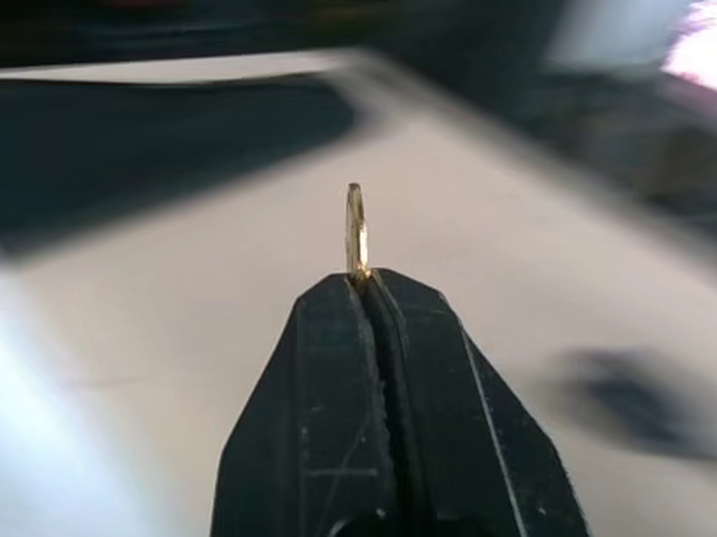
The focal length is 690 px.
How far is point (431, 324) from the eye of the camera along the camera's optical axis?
7.6 cm

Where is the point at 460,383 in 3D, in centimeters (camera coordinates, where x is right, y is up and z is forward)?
(1.0, -1.1, 6.9)

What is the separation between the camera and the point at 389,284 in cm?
8.5

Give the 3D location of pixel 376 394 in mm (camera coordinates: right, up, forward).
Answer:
(2, -12, 69)

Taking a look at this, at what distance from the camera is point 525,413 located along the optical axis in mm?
68

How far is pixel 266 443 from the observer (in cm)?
6.6

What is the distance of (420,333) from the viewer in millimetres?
75

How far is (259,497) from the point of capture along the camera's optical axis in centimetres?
6.1

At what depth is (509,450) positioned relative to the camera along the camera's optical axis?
0.06m

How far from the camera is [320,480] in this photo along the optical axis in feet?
0.20

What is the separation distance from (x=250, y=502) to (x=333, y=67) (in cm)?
73.6

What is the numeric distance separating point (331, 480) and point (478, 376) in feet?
0.06

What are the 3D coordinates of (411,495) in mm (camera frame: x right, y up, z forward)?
(5, -20, 62)

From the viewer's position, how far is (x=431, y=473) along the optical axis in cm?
6.1
